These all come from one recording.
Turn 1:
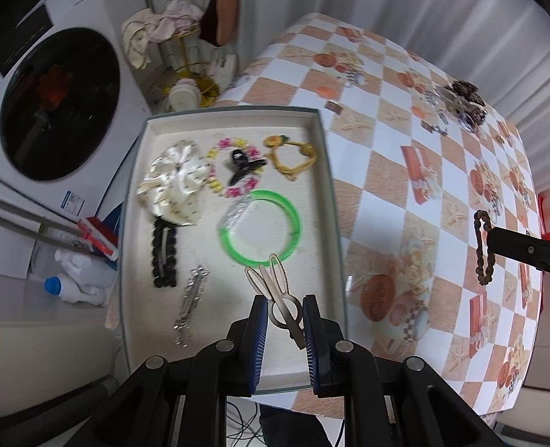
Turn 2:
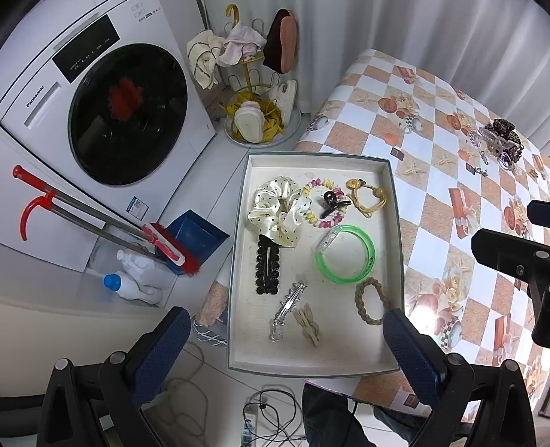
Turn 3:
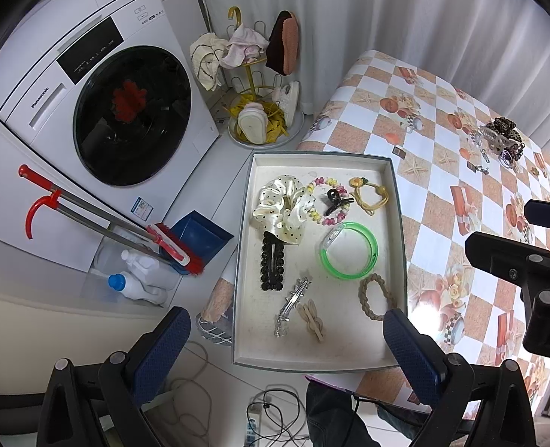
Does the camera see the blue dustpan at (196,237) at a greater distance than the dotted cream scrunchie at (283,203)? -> Yep
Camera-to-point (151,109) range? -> 25.3 in
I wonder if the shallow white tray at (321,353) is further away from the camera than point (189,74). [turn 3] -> Nope
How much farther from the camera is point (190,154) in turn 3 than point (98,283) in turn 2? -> 12.8 in
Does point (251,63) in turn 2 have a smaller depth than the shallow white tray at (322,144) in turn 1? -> Nope
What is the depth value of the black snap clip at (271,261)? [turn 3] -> 11.5 in
